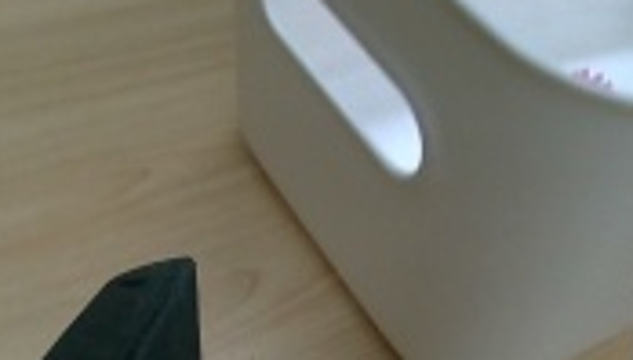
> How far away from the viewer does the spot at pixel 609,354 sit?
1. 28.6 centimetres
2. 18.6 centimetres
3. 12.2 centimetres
1
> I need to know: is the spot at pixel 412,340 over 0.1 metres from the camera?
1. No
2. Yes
2
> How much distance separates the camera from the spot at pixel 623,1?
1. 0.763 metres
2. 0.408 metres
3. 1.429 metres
2
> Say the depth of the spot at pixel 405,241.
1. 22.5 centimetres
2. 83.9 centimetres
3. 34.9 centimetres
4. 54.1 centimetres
1
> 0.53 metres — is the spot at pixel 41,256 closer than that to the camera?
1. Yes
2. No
1
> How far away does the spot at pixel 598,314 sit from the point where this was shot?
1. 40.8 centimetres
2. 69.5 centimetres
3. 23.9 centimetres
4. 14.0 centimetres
3
